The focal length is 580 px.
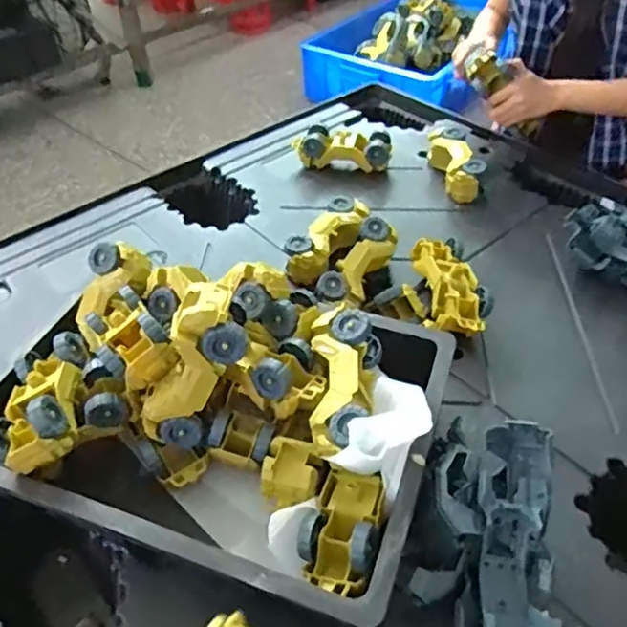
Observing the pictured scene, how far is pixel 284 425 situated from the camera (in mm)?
578

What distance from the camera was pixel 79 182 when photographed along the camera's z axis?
1.22 metres

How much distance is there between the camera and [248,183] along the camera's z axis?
975mm

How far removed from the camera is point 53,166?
1229mm

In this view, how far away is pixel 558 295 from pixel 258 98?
1000 mm

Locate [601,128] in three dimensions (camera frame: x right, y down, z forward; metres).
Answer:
(0.497, -0.319, 1.002)

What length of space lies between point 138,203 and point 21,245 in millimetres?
181

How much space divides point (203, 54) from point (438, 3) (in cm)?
68.4

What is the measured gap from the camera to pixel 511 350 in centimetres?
73.8

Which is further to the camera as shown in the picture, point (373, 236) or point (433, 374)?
point (373, 236)

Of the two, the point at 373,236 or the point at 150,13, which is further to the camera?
the point at 150,13

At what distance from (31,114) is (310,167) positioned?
2.657 ft

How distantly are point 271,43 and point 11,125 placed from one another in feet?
2.51

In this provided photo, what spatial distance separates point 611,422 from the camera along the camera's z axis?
63.5cm

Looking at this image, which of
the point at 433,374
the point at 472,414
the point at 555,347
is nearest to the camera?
the point at 433,374

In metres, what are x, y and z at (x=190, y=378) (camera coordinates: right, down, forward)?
(-0.107, 0.057, 0.508)

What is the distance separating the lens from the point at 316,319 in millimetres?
593

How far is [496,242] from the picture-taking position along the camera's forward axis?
0.85 meters

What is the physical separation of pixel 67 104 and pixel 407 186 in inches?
36.97

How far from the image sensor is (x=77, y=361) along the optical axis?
592 mm

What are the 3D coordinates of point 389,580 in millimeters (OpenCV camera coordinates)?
(57, 202, 439)

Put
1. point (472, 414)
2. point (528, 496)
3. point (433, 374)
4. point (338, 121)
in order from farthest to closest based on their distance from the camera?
point (338, 121)
point (472, 414)
point (433, 374)
point (528, 496)
